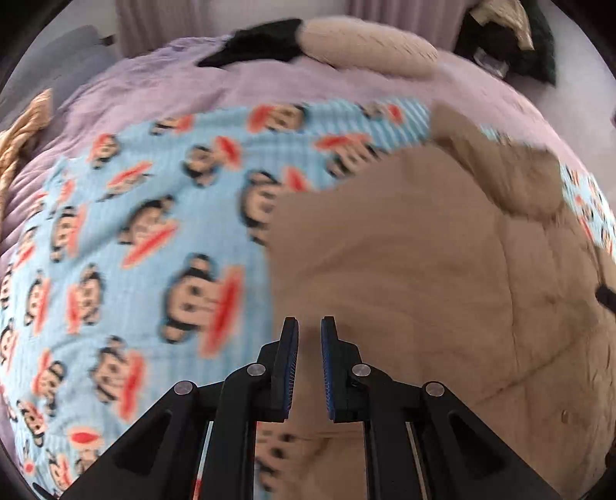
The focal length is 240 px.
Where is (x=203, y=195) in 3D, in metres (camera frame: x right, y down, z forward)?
(-0.107, -0.067, 0.217)

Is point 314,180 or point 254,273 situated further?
point 314,180

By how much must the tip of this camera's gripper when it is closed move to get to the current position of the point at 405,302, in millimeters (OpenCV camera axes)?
(60, -10, 6)

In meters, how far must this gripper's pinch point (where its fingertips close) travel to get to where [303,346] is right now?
0.016

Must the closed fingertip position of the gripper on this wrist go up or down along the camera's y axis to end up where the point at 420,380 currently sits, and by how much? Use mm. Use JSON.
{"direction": "down", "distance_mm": 37}

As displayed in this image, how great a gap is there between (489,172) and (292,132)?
0.225 m

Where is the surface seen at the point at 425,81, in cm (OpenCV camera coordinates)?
(27.2, -42.6, 38.7)

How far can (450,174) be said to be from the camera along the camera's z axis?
17.9 centimetres

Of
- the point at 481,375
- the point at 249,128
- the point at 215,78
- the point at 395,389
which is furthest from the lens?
the point at 215,78

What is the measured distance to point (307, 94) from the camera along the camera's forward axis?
0.321m

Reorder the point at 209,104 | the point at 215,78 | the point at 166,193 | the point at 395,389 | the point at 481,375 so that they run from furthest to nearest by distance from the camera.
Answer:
the point at 215,78 > the point at 209,104 > the point at 166,193 > the point at 481,375 > the point at 395,389

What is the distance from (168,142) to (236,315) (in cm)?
24.7

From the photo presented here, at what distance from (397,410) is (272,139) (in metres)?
0.274

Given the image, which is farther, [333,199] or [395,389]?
[333,199]

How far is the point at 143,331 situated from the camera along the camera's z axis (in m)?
0.157

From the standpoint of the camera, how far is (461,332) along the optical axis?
0.129 m

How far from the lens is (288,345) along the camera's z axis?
90 millimetres

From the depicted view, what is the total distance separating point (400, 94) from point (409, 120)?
13.1 centimetres

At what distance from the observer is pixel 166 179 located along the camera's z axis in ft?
0.713

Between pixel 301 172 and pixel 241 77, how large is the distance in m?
0.351

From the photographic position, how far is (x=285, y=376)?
73 millimetres

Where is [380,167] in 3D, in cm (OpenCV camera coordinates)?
(6.2, -8.2, 19.0)

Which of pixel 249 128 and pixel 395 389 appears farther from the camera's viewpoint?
pixel 249 128

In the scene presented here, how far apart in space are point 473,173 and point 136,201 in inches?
14.15

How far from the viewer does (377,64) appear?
0.357 meters

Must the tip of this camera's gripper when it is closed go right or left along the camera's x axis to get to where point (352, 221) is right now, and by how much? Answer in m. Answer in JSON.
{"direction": "right", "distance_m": 0.028}

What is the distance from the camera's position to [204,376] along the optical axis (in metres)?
0.148
